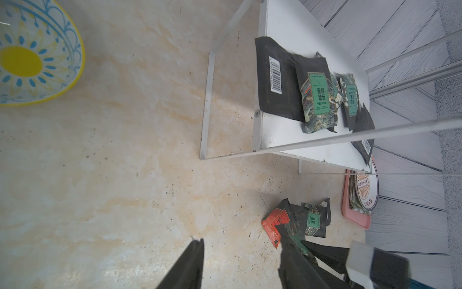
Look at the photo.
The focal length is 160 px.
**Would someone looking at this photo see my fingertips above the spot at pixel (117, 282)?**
Yes.

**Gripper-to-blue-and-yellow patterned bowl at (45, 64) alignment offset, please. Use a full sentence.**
The in-plane displacement between the gripper axis and the blue-and-yellow patterned bowl amounts to 22.0cm to the left and 8.9cm up.

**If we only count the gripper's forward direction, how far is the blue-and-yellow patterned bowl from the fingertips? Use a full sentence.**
In the pointing direction, the distance still to close between the jaws and the blue-and-yellow patterned bowl is 14.8cm.

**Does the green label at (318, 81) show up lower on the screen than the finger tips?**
No.

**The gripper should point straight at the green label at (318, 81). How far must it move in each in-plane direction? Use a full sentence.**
Lining the jaws up with the green label at (318, 81) requires a translation of 10.3cm to the right and 7.1cm up.

